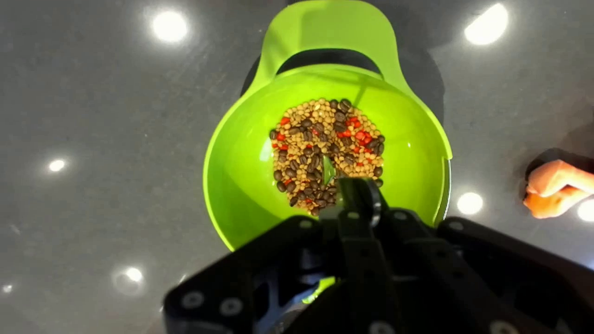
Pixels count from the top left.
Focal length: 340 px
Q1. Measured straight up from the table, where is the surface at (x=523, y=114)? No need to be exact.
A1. 0 mm

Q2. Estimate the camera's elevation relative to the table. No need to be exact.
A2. 321 mm

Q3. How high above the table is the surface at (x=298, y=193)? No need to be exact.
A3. 18 mm

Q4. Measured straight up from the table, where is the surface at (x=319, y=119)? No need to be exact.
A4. 16 mm

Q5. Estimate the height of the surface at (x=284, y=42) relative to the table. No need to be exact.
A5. 86 mm

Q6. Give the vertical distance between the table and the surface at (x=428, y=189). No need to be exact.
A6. 59 mm

